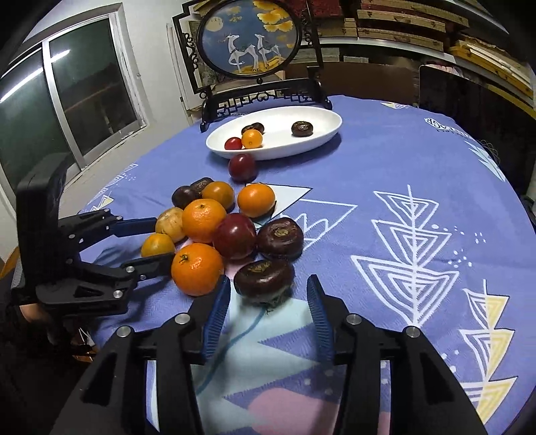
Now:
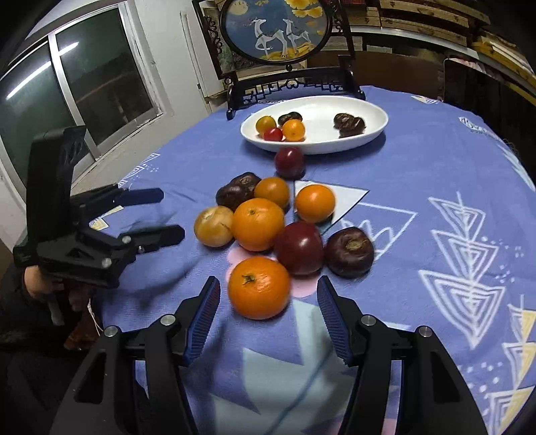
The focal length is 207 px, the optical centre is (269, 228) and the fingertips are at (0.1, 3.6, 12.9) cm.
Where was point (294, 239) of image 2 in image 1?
[226, 228]
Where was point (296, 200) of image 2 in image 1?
[238, 198]
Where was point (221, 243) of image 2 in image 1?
[176, 239]
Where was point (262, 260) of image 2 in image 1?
[198, 246]
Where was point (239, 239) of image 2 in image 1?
[187, 233]
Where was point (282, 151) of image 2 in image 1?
[235, 157]
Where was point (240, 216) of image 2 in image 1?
[187, 214]
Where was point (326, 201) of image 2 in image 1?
[264, 197]
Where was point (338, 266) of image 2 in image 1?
[266, 250]
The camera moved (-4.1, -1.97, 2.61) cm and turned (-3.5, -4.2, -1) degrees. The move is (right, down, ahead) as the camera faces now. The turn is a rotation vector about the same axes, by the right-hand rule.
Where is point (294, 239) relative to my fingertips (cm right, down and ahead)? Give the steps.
In image 1: (226, 228)
Lens distortion: small
With the camera's turn undone = (226, 228) rotated by (3.5, 4.2, 1) degrees = (242, 215)
Shift in x = 242 − 294 = -52 px
Pixels from centre = 242 − 269 = -27 px
Depth = (focal length × move right − pixels from centre × move ahead) / shift = (207 × (-4.1) − (-27) × 2.61) / (-52) = (-848.7 − (-70.47)) / (-52) = -778.23 / (-52) = 15.0 cm
Right of the camera = (x − centre x) × depth / focal length = (294 − 269) × 15.0 / 207 = 1.8 cm
Down from the camera = (y − centre y) × depth / focal length = (239 − 228) × 15.0 / 207 = 0.8 cm
From the fingertips = (right, down, depth) − fingertips = (1.8, 0.8, 15.0) − (0.1, 3.6, 12.9) = (1.7, -2.8, 2.1) cm
Between the fingers? no
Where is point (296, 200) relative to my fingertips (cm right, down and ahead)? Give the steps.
In image 1: (238, 198)
Lens distortion: small
With the camera's turn undone = (238, 198) rotated by (3.5, 4.2, 1) degrees = (254, 185)
Shift in x = 254 − 296 = -42 px
Pixels from centre = 254 − 269 = -15 px
Depth = (focal length × move right − pixels from centre × move ahead) / shift = (207 × (-4.1) − (-15) × 2.61) / (-42) = (-848.7 − (-39.15)) / (-42) = -809.55 / (-42) = 19.3 cm
Right of the camera = (x − centre x) × depth / focal length = (296 − 269) × 19.3 / 207 = 2.5 cm
Down from the camera = (y − centre y) × depth / focal length = (200 − 228) × 19.3 / 207 = -2.6 cm
From the fingertips = (right, down, depth) − fingertips = (2.5, -2.6, 19.3) − (0.1, 3.6, 12.9) = (2.4, -6.2, 6.4) cm
Between the fingers? no
